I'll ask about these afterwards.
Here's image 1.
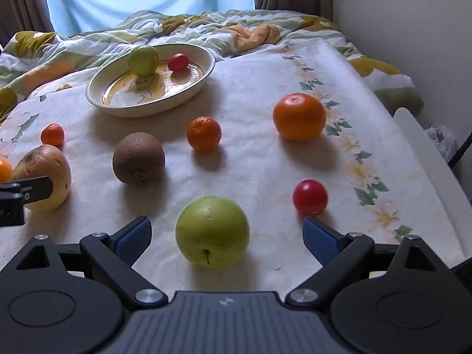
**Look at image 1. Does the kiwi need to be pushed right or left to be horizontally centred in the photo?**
Right.

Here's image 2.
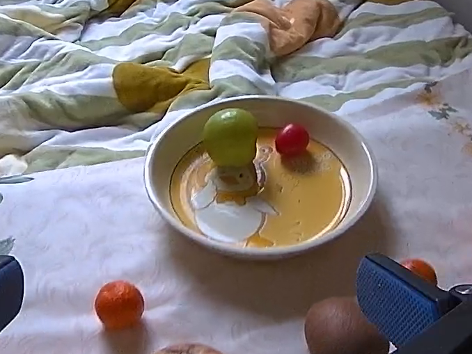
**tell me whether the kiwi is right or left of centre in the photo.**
Right.

